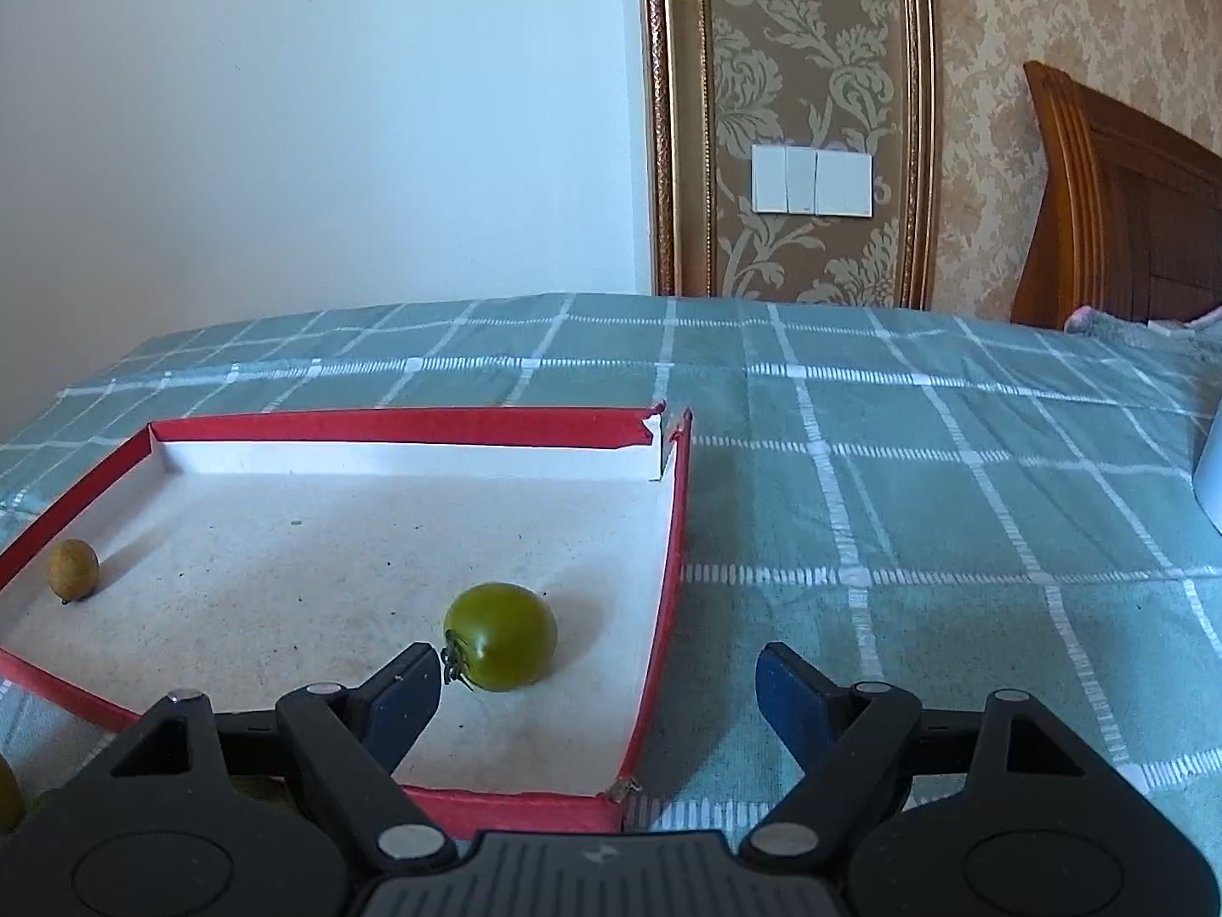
1. In this photo, with respect to the brown fruit located at (71, 571), does the green tomato located at (505, 635) appear left or right?
Right.
2. Fingers open to 1.9 centimeters. Is the green tomato located at (505, 635) too wide for them?
Yep.
